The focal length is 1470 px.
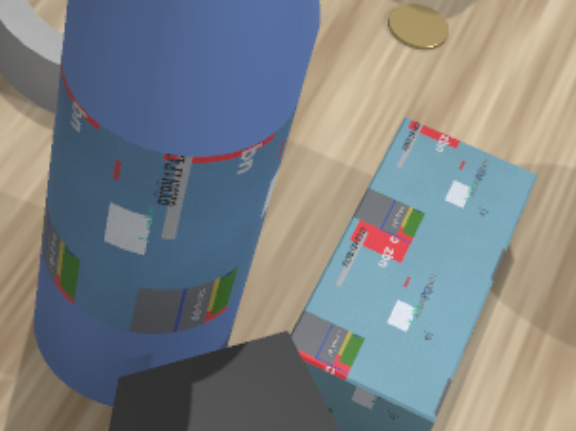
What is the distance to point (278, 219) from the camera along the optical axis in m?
0.486

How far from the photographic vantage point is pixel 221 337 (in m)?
0.424

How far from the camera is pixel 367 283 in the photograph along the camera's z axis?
17.09 inches

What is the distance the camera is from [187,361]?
37.4 cm

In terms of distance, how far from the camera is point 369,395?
1.355 feet
